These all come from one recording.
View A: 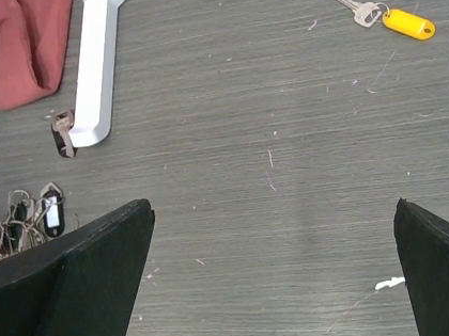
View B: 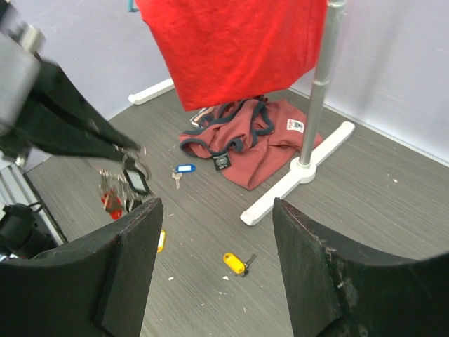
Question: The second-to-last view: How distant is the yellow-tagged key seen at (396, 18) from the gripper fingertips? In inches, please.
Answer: roughly 11.7 inches

